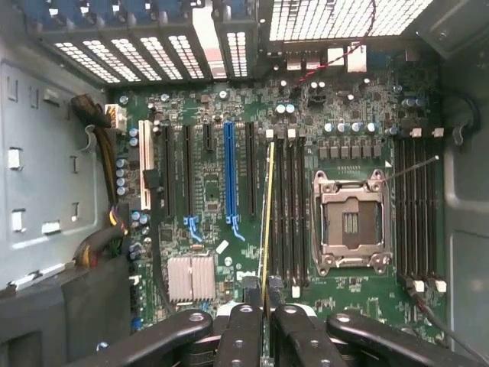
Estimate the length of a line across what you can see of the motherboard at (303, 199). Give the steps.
True size ≈ 31.1 cm
Endpoints: (127, 203), (442, 196)
Apparent size = √((442 − 127)² + (203 − 196)²) = 315 px
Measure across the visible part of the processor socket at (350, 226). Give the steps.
True size ≈ 8.3 cm
Endpoints: (349, 181), (352, 266)
Apparent size = √((352 − 349)² + (266 − 181)²) = 85 px
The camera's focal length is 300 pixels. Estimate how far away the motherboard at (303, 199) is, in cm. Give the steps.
Depth = focal length × true size ÷ apparent size = 300 × 31.1 ÷ 315 = 29.6 cm
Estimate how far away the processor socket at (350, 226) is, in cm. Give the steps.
Depth = focal length × true size ÷ apparent size = 300 × 8.3 ÷ 85 = 29.3 cm
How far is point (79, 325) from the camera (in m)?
0.201
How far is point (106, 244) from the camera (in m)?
0.242
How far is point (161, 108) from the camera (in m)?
0.302
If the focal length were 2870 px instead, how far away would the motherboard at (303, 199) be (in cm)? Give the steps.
Depth = focal length × true size ÷ apparent size = 2870 × 31.1 ÷ 315 = 283.4 cm
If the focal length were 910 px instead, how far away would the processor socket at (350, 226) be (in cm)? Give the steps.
Depth = focal length × true size ÷ apparent size = 910 × 8.3 ÷ 85 = 88.9 cm
